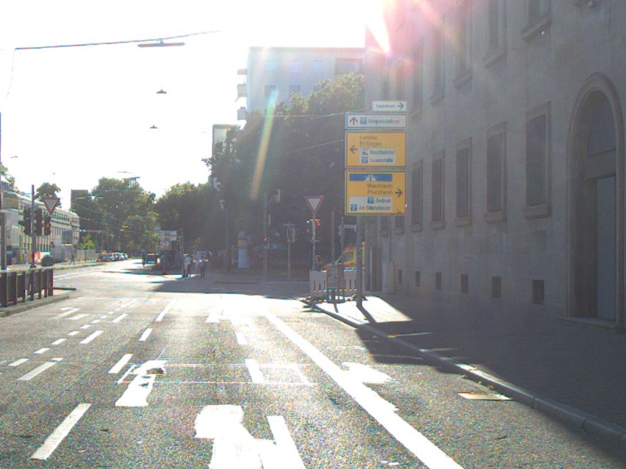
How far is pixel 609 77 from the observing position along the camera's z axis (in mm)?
19400

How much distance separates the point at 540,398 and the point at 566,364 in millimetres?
2705

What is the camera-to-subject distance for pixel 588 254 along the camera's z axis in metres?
21.2

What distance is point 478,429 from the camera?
30.4 ft

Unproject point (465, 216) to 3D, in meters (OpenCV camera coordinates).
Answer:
(4.50, -0.52, 29.65)

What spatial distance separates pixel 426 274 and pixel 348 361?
2071cm

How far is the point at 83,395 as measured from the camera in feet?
35.4

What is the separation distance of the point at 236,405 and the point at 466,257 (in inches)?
800

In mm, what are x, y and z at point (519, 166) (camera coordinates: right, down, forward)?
(5109, -1618, 24994)

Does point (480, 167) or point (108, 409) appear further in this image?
point (480, 167)

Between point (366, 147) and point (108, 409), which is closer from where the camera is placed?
point (108, 409)

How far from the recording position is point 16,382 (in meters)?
11.8

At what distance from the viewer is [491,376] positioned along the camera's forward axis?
43.2ft

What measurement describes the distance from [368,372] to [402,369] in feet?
2.46

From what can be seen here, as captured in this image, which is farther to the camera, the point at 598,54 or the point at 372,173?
the point at 372,173

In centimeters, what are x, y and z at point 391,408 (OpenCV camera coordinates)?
(82, 174, 1038)

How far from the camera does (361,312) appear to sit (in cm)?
2677

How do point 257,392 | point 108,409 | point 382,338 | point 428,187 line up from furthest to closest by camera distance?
1. point 428,187
2. point 382,338
3. point 257,392
4. point 108,409

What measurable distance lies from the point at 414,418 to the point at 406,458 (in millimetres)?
2000

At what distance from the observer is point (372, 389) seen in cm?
1184

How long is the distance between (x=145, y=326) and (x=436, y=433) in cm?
1397

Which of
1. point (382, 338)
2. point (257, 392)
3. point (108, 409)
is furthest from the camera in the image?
point (382, 338)

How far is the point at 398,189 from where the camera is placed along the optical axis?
3232 cm
